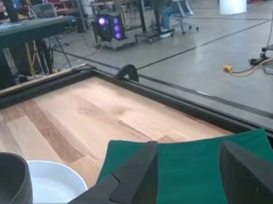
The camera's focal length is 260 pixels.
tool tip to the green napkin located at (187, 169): 0.231m
